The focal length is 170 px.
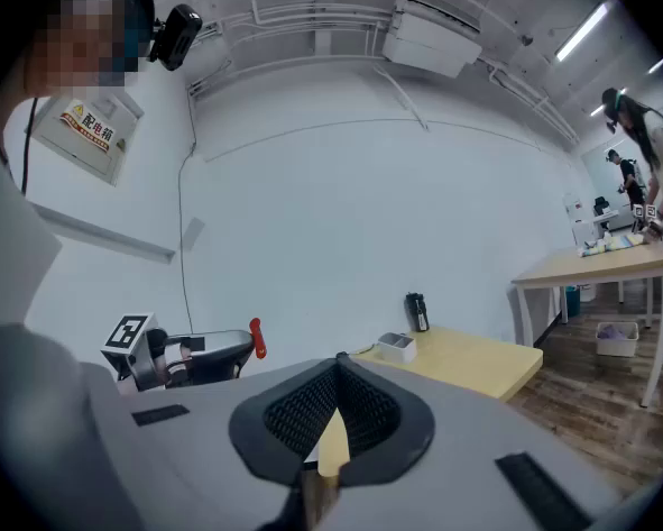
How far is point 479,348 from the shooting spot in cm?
40.7

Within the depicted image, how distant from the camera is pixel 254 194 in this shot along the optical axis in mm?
889

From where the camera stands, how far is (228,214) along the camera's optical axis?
2.840ft

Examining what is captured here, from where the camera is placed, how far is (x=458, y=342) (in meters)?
0.500

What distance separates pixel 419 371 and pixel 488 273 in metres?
0.905

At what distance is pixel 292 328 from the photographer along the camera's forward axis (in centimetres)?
77.4

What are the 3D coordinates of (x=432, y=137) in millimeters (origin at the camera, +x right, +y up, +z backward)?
(775, 1013, -1029)

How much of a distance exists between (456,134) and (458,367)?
1.764m

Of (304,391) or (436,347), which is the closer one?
(304,391)

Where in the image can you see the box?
[398,345]

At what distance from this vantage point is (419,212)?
2.964 ft

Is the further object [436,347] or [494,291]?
[494,291]

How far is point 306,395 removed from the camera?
7.2 centimetres

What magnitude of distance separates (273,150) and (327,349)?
3.935 feet

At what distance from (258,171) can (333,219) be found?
55.9 cm

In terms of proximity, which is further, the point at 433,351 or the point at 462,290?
the point at 462,290

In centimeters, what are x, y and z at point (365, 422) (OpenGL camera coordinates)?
(1.7, -8.2, -6.8)

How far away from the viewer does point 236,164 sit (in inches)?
36.41
